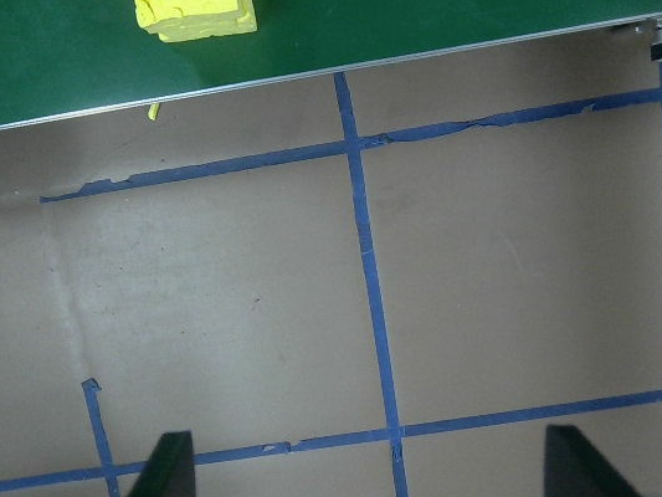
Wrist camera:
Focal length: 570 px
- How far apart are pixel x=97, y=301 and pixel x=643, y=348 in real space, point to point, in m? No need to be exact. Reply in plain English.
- The distance from pixel x=97, y=301 to pixel x=643, y=348 is 0.45 meters.
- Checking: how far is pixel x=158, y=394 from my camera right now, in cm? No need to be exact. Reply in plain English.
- Pixel x=158, y=394 sits 49 centimeters from the camera.
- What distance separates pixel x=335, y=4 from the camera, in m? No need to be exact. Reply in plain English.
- Pixel x=335, y=4 is at a depth of 0.35 meters.
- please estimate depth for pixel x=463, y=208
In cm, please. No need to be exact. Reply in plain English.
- Seen from the camera, pixel x=463, y=208 lies at a depth of 45 centimeters.
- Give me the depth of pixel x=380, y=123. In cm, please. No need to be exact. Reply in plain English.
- The distance from the camera to pixel x=380, y=123 is 44 centimeters.
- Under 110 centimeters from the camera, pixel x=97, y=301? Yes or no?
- yes
